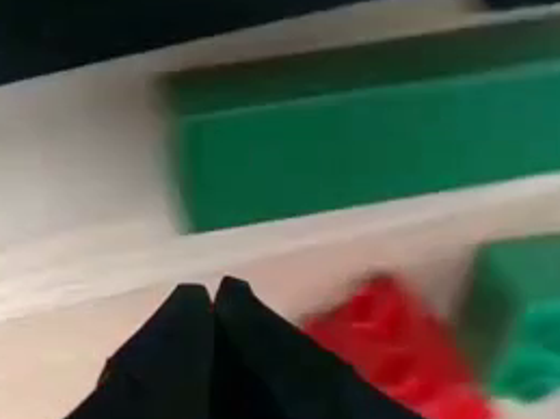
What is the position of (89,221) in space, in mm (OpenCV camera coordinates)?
(-35, 2, 125)

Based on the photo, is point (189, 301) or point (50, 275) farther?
point (50, 275)

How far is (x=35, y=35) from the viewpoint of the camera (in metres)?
0.08

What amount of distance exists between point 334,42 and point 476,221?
0.189 feet

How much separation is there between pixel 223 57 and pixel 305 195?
2.7 centimetres

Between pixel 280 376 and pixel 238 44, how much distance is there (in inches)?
2.26

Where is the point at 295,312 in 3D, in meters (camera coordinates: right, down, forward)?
(0.002, 0.023, 0.159)

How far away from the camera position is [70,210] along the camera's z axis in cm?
12.3

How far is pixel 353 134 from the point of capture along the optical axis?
0.373 feet

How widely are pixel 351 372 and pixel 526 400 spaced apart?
10.4 cm

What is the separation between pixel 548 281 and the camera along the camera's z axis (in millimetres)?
155

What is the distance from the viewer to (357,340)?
0.494 ft

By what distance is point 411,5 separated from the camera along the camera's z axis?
0.12 meters

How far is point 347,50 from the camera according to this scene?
0.12m

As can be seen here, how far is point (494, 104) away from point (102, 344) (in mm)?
91

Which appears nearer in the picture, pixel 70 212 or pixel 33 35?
pixel 33 35

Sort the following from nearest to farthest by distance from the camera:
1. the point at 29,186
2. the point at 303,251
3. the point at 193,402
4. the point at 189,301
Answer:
1. the point at 193,402
2. the point at 189,301
3. the point at 29,186
4. the point at 303,251

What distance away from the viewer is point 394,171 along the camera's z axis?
0.12m

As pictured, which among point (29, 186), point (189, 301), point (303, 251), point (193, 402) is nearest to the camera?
point (193, 402)

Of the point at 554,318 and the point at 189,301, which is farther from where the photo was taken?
the point at 554,318

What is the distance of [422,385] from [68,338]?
7.2 centimetres

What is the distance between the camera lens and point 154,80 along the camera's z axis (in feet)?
0.36

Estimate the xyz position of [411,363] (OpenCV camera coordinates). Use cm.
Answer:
(2.4, 3.0, 14.4)
